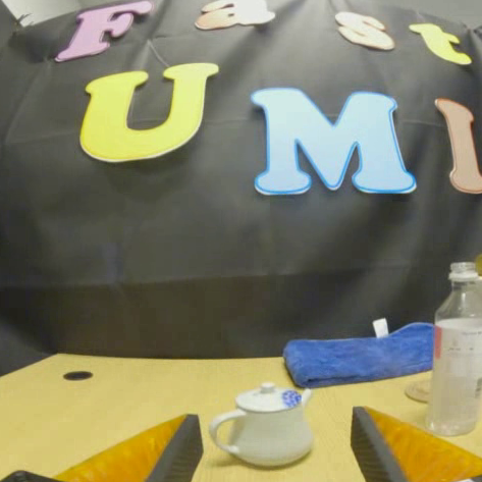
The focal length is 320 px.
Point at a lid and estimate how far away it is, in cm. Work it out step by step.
Position in the image: (267, 397)
Edges: (236, 397), (301, 397)
Apparent span = 301 − 236 = 65 px
Actual span ≈ 6.0 cm
Distance = focal length × actual span / apparent span = 320 × 6.0 / 65 = 29.5 cm
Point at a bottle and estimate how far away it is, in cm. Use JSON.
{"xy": [462, 321], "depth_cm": 27.6}
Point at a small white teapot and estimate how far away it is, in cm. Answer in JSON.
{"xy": [272, 438], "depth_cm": 26.0}
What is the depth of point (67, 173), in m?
0.618
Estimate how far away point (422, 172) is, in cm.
69.4
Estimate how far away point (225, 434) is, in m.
0.319
